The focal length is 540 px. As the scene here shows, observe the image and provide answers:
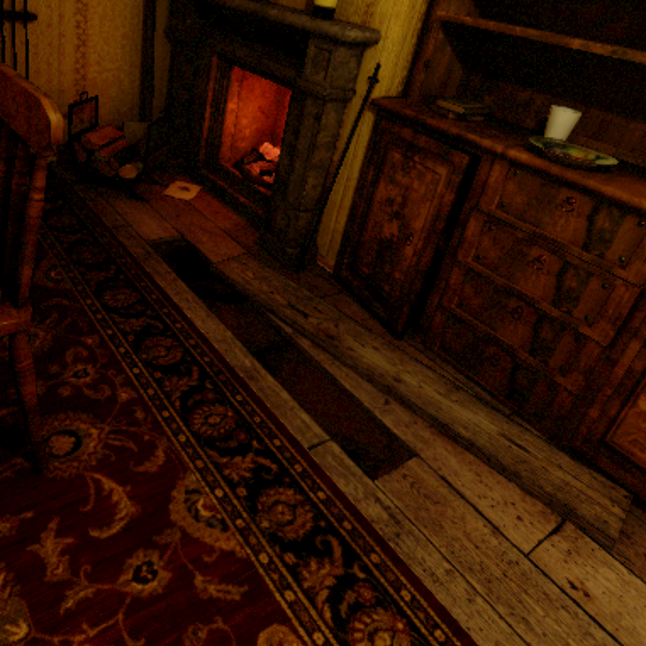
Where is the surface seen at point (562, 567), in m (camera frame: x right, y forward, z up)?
(0.67, 1.85, -0.68)

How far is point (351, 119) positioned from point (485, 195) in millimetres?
793

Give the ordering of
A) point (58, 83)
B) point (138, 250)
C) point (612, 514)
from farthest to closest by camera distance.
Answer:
point (58, 83) > point (138, 250) > point (612, 514)

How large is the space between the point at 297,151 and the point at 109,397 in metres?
1.56

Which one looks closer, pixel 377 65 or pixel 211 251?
pixel 377 65

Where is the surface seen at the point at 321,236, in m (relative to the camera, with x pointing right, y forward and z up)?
(-0.02, 2.95, 0.49)

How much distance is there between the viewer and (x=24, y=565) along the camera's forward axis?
1.36m

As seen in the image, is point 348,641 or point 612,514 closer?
point 348,641

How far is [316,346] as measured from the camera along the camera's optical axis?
2.41 metres

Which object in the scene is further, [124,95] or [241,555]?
[124,95]

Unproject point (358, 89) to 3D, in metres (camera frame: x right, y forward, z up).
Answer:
(0.17, 2.51, 1.13)

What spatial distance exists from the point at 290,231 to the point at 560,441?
1.50 metres

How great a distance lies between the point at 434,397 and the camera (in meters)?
2.26

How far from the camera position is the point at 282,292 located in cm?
261

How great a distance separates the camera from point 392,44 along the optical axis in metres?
2.32

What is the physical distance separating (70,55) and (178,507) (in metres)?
2.84

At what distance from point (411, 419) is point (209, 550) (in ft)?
3.09

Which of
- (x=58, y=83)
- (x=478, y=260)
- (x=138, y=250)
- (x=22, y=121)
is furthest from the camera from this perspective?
(x=58, y=83)

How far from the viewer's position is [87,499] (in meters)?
1.54

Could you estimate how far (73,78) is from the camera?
3094mm

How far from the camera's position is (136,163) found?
304 cm

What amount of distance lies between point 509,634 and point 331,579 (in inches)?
18.4

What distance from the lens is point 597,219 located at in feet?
6.43
